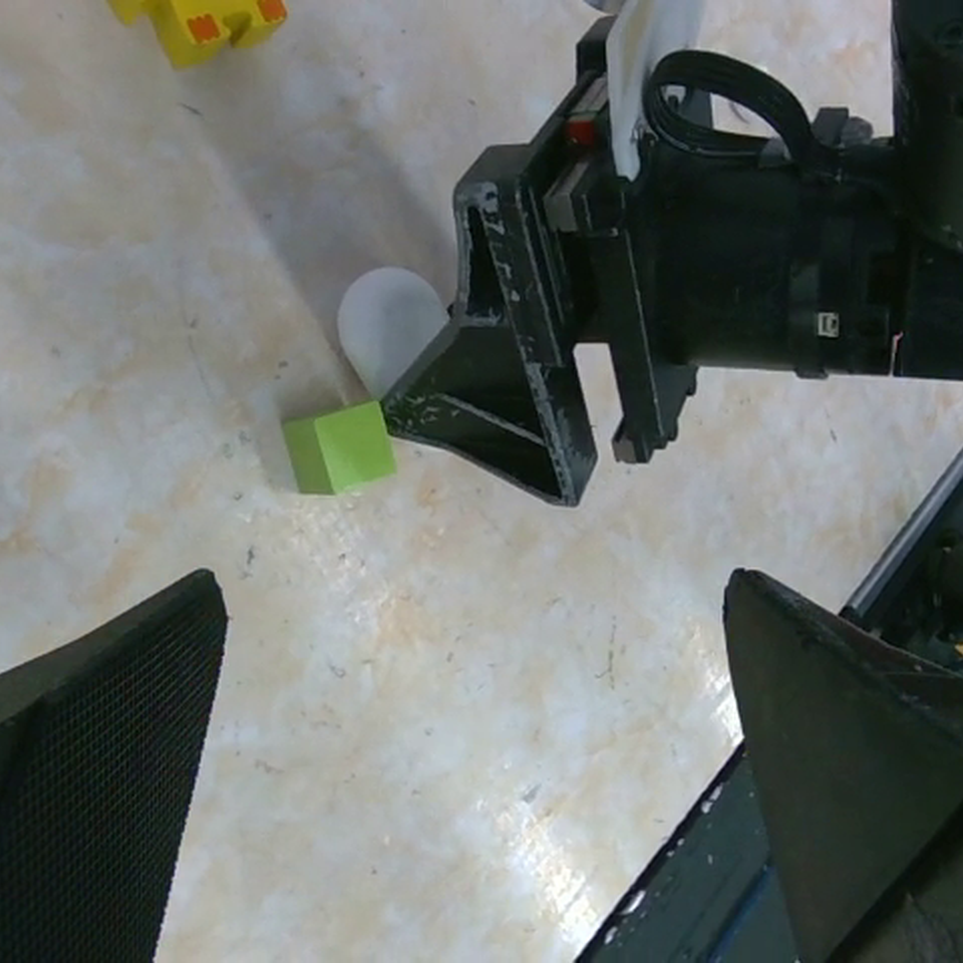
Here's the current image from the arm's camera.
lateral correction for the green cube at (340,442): Left.
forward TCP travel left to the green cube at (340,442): 11 centimeters.
